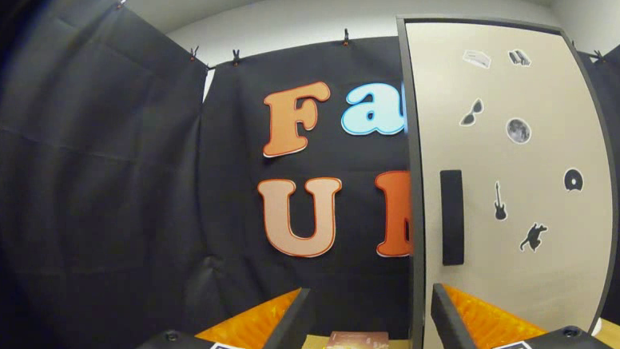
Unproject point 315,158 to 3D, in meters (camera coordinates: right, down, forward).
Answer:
(0.017, -0.062, 0.883)

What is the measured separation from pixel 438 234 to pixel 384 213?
0.440 meters

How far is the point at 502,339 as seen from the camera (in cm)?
5.7

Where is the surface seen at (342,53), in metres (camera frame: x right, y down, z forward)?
(0.114, -0.604, 1.001)

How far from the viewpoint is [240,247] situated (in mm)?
926

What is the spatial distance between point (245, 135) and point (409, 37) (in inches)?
29.96

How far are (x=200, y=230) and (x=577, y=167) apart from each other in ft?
3.664

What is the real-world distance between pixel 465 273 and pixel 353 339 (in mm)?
453

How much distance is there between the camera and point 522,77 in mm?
313

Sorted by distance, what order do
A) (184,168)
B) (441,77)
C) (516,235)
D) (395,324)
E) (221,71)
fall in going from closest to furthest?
(516,235), (441,77), (395,324), (184,168), (221,71)

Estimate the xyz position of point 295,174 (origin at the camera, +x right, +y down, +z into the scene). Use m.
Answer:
(-0.053, 0.000, 0.891)

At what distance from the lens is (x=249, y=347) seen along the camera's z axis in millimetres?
79

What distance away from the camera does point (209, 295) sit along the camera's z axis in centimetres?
82.6

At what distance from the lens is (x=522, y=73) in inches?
12.33

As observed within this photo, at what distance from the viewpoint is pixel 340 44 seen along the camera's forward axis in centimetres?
101.9

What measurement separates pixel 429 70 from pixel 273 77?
32.24 inches

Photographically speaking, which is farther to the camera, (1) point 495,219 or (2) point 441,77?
(2) point 441,77

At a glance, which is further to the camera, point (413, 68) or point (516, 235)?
point (413, 68)

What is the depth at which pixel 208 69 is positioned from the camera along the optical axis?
108.9cm

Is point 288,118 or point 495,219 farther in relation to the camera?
point 288,118

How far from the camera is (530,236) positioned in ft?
0.885

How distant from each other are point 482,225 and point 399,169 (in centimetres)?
48.0

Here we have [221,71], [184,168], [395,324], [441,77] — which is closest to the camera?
[441,77]
